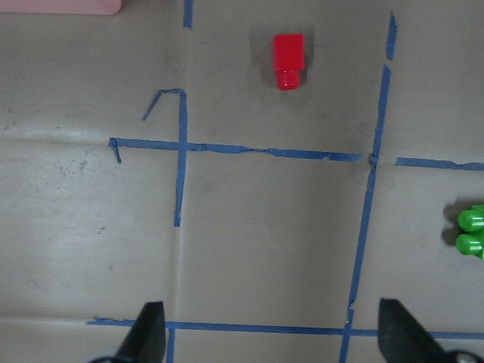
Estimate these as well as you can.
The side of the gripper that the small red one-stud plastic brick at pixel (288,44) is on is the right.
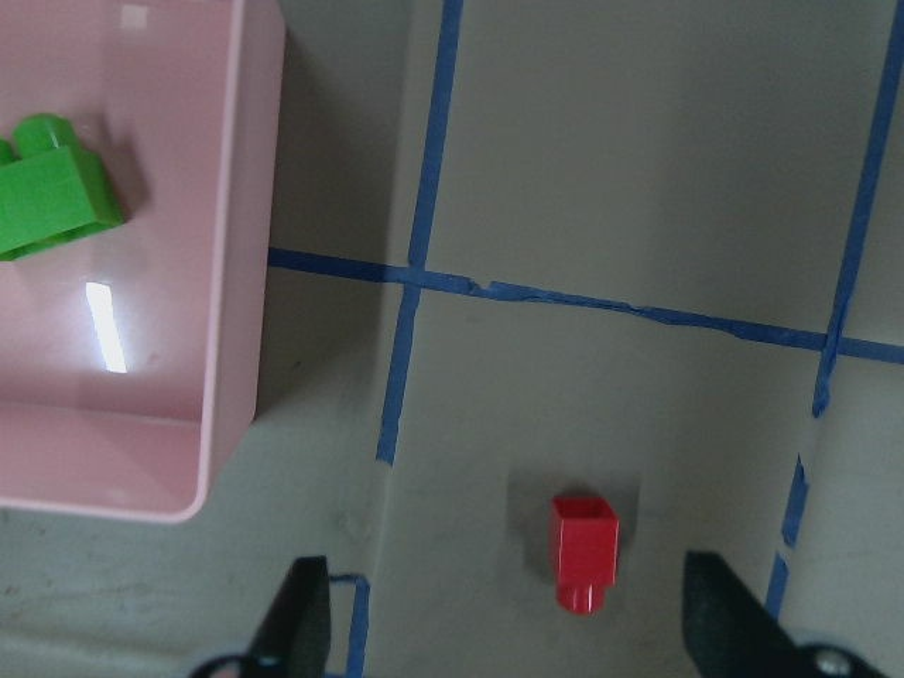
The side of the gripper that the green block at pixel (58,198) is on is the left.
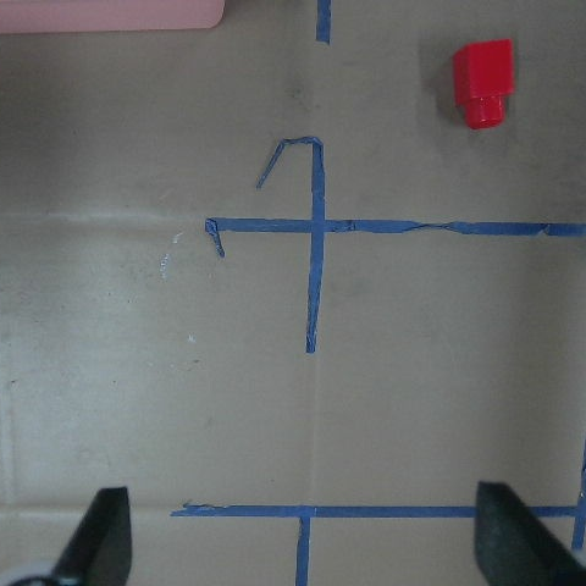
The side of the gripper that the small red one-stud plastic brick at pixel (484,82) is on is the right.
